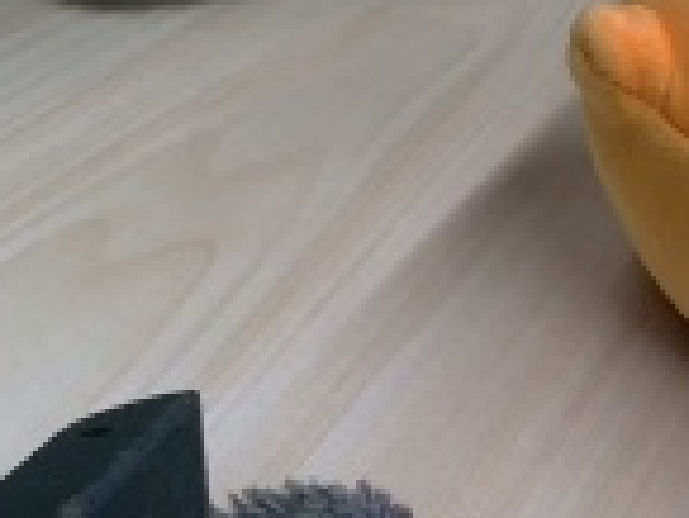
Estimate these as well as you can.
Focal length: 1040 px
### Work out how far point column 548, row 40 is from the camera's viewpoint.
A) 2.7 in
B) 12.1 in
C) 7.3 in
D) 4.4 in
B) 12.1 in

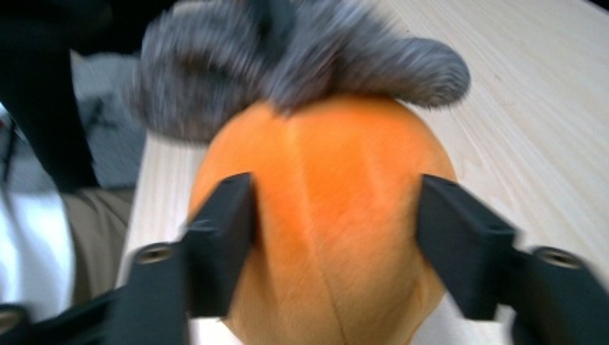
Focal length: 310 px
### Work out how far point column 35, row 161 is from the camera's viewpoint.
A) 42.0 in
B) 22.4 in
A) 42.0 in

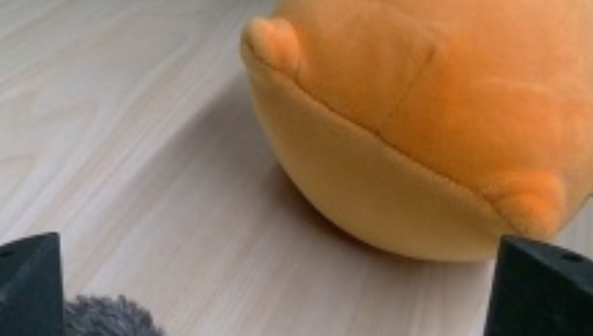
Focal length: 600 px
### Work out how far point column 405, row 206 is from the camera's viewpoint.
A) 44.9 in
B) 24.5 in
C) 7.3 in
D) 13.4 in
C) 7.3 in

